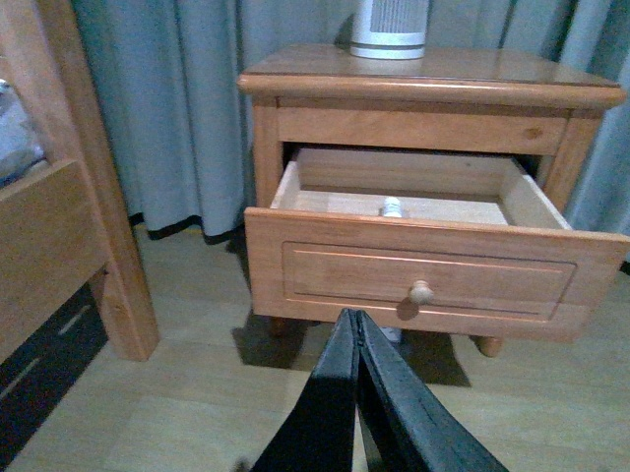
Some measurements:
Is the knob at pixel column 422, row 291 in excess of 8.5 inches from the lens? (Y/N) Y
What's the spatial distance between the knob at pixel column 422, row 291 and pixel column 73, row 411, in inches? Approx. 23.5 inches
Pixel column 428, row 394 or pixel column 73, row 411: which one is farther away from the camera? Pixel column 73, row 411
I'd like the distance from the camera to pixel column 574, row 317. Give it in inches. Approx. 16.0 inches
